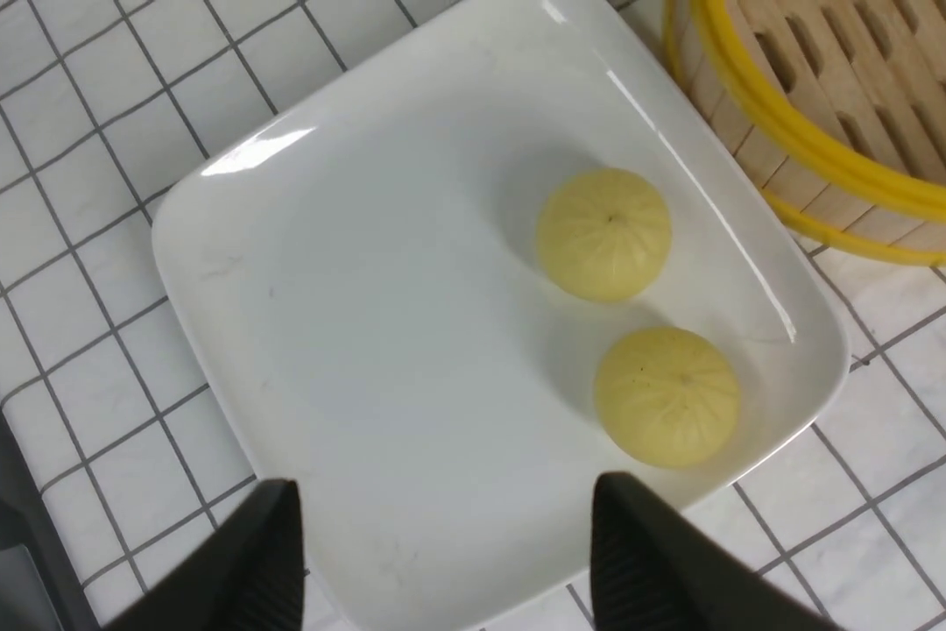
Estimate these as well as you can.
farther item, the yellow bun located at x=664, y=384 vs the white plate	The white plate.
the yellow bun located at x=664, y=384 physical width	5.6 centimeters.
